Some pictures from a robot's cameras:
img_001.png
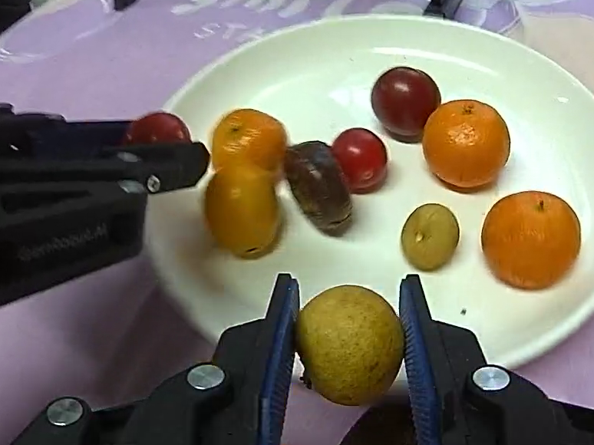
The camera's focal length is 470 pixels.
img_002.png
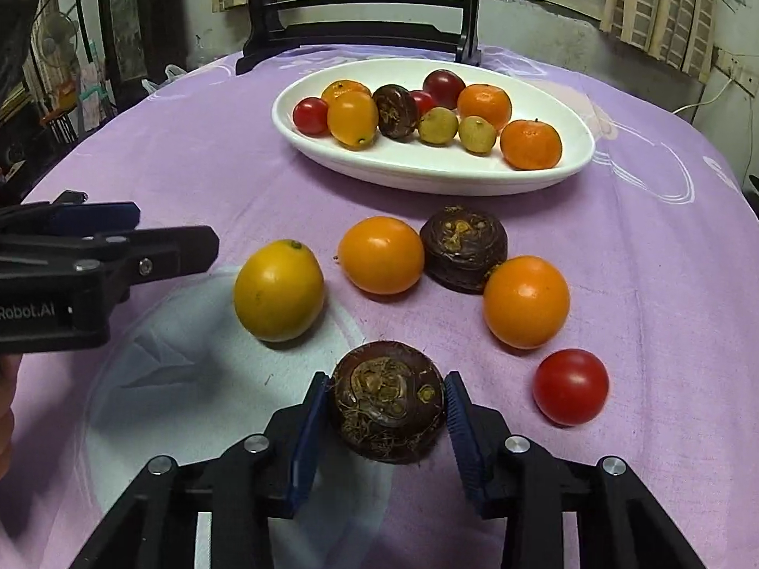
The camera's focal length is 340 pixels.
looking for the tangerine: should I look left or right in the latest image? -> Right.
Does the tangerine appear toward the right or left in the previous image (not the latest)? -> Right.
